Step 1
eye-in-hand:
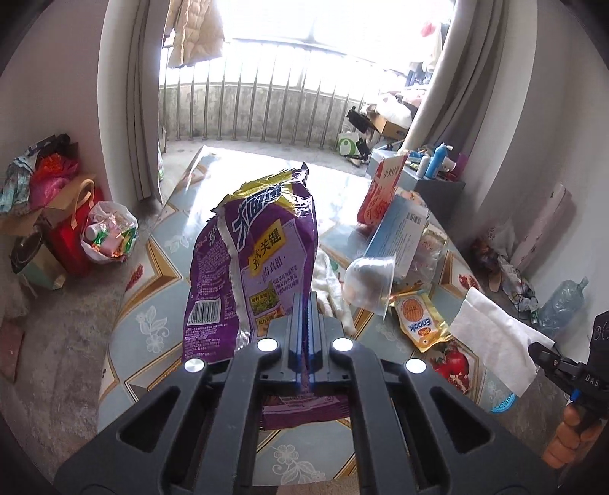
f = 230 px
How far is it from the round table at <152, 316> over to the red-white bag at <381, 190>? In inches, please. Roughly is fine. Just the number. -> 17
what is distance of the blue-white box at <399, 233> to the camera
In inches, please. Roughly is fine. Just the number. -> 14
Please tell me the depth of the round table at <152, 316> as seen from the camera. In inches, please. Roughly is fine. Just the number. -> 9
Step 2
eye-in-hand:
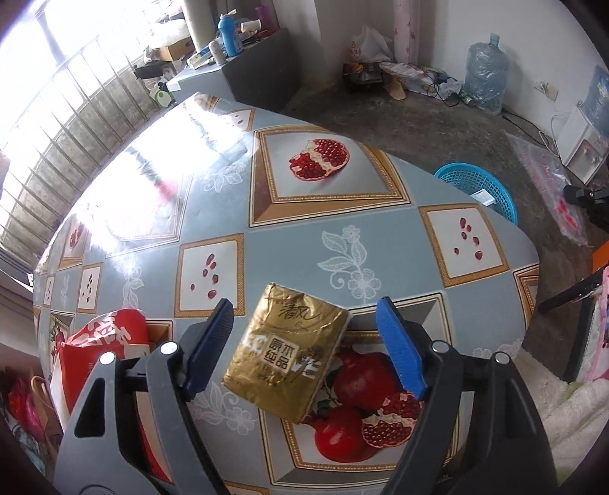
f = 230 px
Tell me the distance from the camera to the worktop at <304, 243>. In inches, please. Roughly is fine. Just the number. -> 7
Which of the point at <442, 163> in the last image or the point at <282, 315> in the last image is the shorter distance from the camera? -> point at <282, 315> in the last image
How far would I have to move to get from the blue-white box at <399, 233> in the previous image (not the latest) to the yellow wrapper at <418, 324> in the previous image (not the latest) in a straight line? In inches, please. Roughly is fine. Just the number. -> 6
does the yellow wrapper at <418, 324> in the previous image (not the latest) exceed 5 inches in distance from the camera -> yes
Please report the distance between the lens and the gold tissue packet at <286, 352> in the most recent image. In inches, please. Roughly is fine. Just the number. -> 5
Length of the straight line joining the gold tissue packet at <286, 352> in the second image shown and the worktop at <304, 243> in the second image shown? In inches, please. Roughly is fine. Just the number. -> 3
